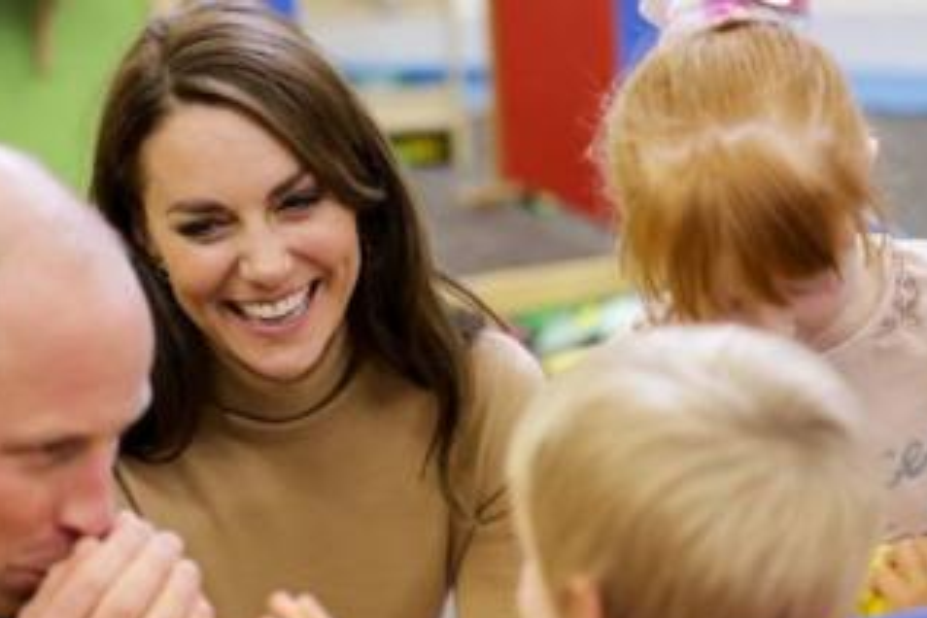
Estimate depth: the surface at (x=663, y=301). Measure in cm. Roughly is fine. 259 centimeters
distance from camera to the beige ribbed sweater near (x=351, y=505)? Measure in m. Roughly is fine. 2.69 meters
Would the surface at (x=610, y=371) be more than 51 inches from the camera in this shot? yep
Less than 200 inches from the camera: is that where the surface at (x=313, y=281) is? yep
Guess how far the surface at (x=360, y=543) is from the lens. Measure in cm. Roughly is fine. 269 centimeters
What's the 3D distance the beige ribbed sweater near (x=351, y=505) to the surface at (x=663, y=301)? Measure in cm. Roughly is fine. 32 centimeters
